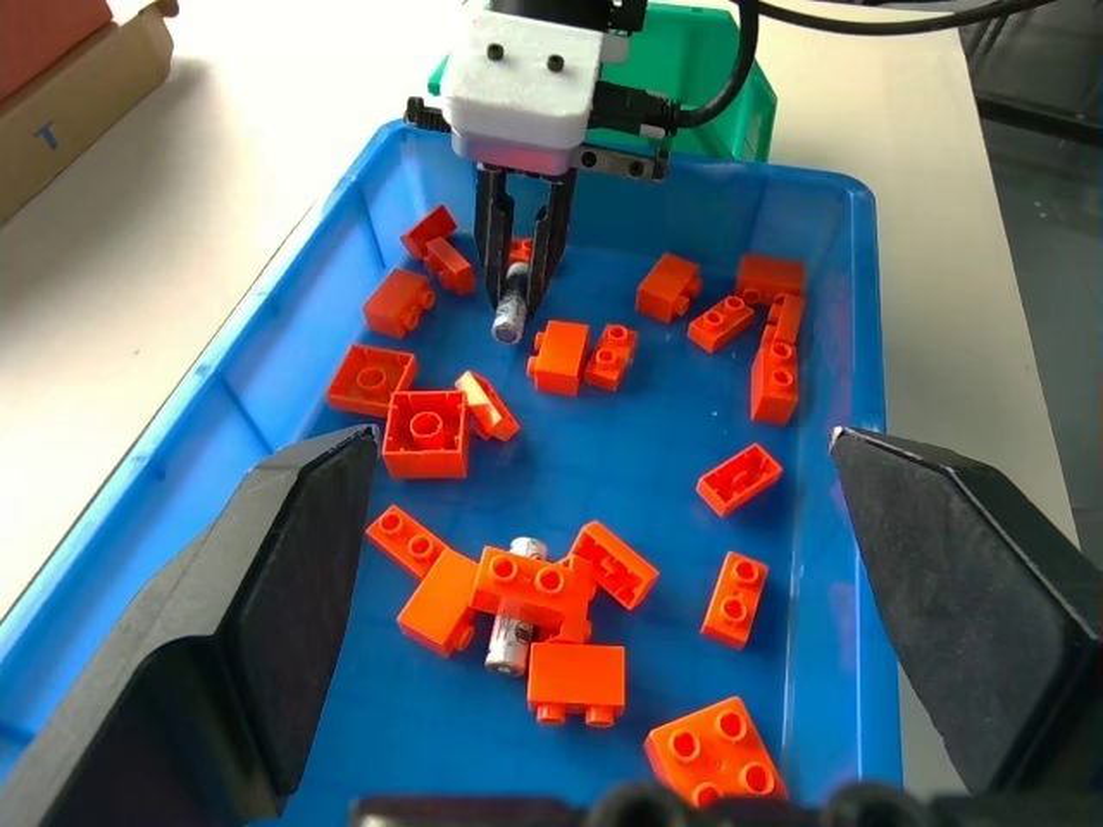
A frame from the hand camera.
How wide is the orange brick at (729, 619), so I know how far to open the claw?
1.5 cm
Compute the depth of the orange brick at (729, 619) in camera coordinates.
21.8 cm
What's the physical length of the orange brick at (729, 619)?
2.9 cm
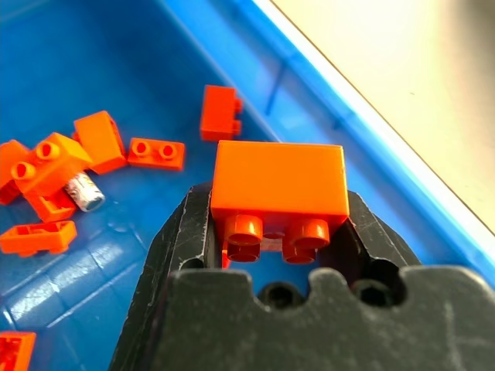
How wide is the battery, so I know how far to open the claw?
1.4 cm
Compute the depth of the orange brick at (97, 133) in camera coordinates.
17.0 cm
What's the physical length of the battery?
2.0 cm
